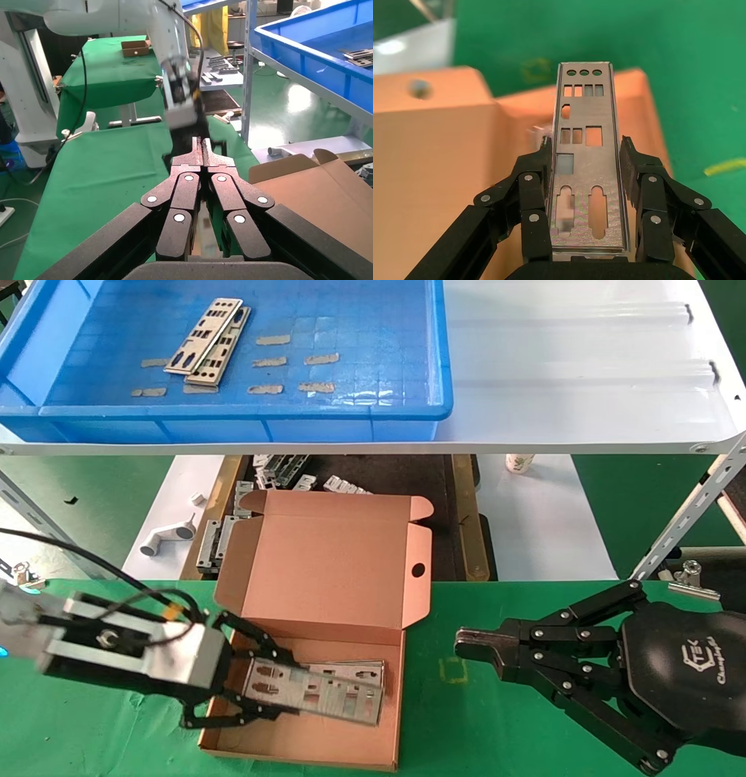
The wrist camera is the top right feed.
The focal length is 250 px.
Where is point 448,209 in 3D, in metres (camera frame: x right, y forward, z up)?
(-0.113, 0.265, -0.071)

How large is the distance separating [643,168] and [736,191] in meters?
0.181

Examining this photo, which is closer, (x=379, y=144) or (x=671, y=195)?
(x=671, y=195)

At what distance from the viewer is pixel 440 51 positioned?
632 mm

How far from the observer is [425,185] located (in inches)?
10.95

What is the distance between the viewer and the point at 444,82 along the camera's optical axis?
11.38 inches

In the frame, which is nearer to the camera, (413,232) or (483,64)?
(413,232)

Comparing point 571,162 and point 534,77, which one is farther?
point 534,77

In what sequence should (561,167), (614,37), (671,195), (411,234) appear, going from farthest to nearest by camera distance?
1. (614,37)
2. (411,234)
3. (561,167)
4. (671,195)

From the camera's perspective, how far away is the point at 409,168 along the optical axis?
0.289m

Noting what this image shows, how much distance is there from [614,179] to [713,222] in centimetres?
6.8

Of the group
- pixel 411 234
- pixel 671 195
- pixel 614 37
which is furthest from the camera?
pixel 614 37

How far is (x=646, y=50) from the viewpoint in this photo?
1.094 ft

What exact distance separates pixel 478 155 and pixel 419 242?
0.102m

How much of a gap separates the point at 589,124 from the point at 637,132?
12.9 cm

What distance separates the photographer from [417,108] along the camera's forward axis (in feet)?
1.024

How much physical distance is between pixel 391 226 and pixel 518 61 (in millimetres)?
262

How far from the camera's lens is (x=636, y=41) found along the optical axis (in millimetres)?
342

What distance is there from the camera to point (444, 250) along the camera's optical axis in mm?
84

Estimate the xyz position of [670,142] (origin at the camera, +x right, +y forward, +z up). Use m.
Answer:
(0.125, 0.278, -0.003)

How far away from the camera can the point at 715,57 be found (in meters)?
0.302

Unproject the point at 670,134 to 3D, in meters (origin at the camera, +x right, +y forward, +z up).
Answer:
(0.127, 0.281, 0.006)

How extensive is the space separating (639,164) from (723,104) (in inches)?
8.45
